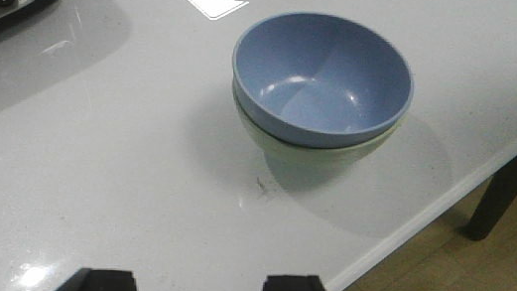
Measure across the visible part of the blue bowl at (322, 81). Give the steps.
Real size ≈ 13.1 cm
Edge pixels: (234, 80), (412, 80)
Size in the image = 412 - 234 = 178 px
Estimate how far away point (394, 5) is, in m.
0.500
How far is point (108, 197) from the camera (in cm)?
39.8
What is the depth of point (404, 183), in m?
0.385
